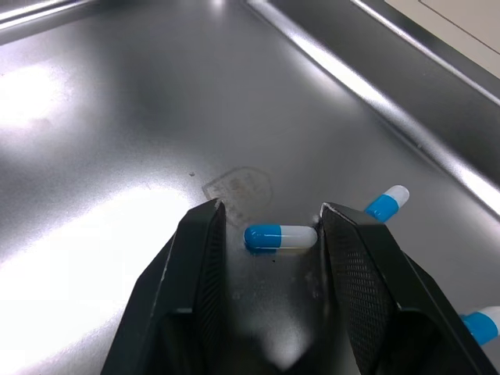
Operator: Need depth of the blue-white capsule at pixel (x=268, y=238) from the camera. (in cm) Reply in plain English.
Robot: The distance between the lens and the blue-white capsule at pixel (x=268, y=238) is 9.8 centimetres.
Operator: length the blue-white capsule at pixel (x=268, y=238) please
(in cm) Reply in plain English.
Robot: Based on the photo, the length of the blue-white capsule at pixel (x=268, y=238) is estimated at 2.4 centimetres.
